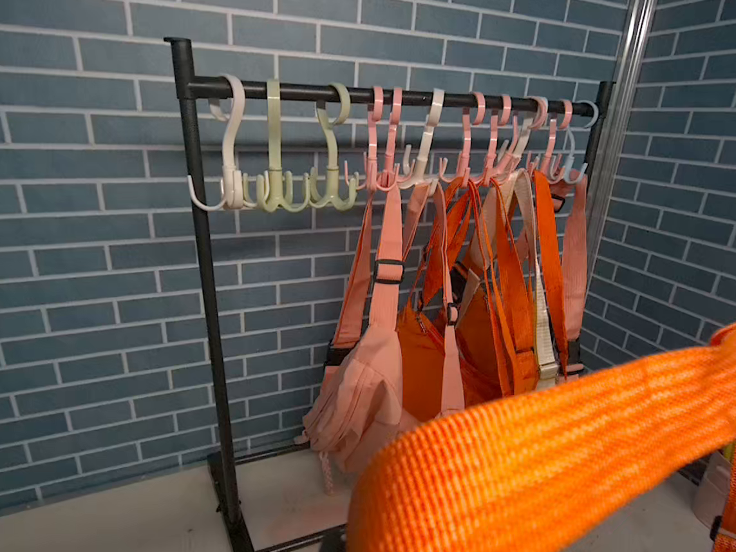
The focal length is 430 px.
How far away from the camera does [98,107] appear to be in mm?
559

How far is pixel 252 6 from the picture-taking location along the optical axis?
1.957 ft

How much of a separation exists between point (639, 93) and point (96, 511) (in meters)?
1.20

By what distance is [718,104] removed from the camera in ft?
2.57

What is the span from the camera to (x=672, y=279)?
2.861ft

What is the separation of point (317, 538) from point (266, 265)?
40.0 centimetres

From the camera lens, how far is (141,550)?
1.905ft

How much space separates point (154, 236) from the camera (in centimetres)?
63.9

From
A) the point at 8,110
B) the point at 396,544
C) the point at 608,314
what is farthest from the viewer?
the point at 608,314

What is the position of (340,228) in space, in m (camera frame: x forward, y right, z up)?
(0.765, -0.050, 0.075)

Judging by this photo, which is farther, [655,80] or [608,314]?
[608,314]

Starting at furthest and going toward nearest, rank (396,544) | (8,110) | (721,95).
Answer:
1. (721,95)
2. (8,110)
3. (396,544)

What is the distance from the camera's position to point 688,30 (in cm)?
81.7

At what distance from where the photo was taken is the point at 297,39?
634 mm

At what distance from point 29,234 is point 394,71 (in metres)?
0.58

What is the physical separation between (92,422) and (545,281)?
0.75 metres

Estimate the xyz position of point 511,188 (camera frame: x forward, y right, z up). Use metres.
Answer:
(0.650, 0.209, 0.119)

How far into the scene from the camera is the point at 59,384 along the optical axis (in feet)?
2.13

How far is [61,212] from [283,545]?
53.5cm

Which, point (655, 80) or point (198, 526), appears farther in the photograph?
point (655, 80)

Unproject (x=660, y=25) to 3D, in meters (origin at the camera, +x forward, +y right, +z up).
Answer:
(0.859, 0.553, 0.444)

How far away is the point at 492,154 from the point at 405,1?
26.8 centimetres

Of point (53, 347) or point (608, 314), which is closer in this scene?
point (53, 347)
